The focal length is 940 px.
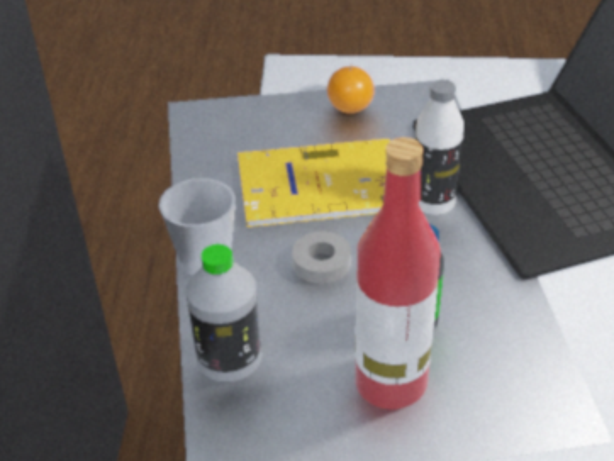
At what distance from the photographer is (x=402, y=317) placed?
0.856 metres

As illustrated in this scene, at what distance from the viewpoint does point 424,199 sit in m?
1.158

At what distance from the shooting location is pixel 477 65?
4.679ft

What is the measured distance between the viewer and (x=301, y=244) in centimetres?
110.5

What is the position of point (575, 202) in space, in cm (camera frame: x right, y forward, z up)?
(33.8, 115.9, 3.6)

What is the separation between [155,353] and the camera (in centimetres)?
221.0

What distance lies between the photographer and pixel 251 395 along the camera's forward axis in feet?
3.170

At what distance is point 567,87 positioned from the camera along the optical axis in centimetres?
131.5

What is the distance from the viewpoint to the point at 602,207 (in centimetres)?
115.1

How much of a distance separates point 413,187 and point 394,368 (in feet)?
0.680

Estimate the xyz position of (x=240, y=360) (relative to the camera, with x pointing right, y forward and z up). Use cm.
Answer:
(-6.7, 96.3, -13.2)
